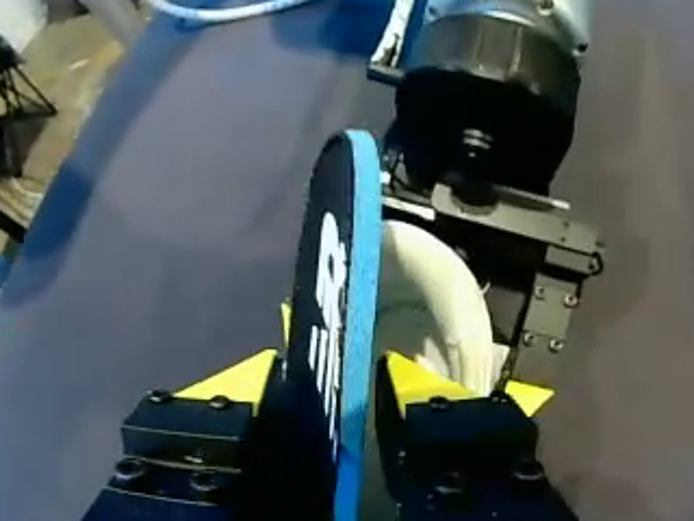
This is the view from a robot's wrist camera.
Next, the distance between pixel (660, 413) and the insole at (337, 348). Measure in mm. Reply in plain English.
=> The segment joining pixel (660, 413) and the insole at (337, 348) has a length of 193 mm.
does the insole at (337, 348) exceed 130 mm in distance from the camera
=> No.
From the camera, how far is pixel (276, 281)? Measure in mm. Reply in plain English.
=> The camera sees pixel (276, 281) at a depth of 264 mm.
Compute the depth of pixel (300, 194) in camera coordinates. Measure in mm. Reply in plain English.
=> Pixel (300, 194) is at a depth of 285 mm.
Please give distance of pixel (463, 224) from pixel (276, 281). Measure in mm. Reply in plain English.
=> The distance from pixel (463, 224) to pixel (276, 281) is 120 mm.
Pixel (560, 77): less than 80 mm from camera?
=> No.
